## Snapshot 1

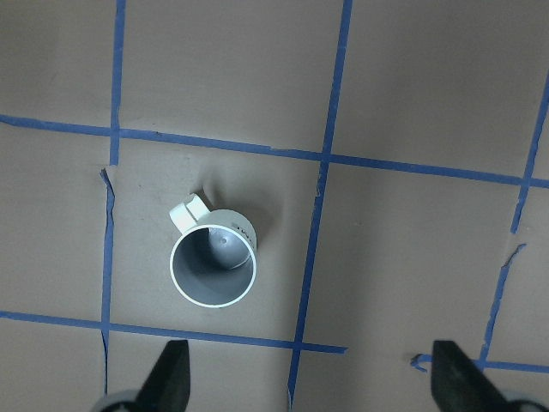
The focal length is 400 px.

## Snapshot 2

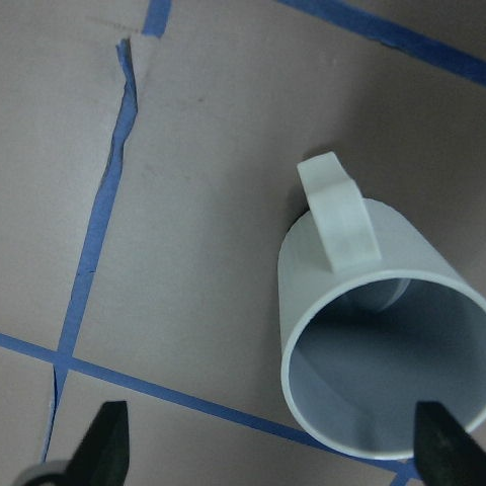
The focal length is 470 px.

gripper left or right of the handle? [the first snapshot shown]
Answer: right
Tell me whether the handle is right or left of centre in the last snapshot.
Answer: right
